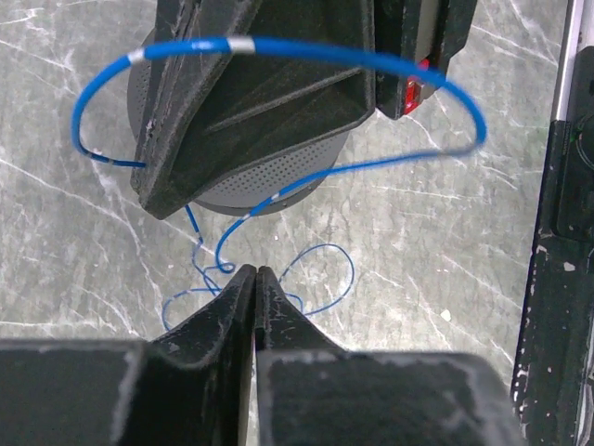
Distance from the surface at x=532, y=225 to the surface at x=99, y=325? Roughly is fine.
My estimate is 442 mm.

Is the surface at x=271, y=303 further away from the camera than the surface at x=10, y=209? (Y/N)
N

what depth is the surface at x=32, y=198 at
Roughly is fine.
393 mm.

Report the depth value at the surface at x=99, y=325. Roughly is fine.
I'd say 382 mm.

How far into the scene is the surface at x=532, y=225, counting from the camera? Roughly is fine.
Depth: 414 mm.

Is the surface at x=479, y=150 less than 900 mm out from the lens? (Y/N)
Y

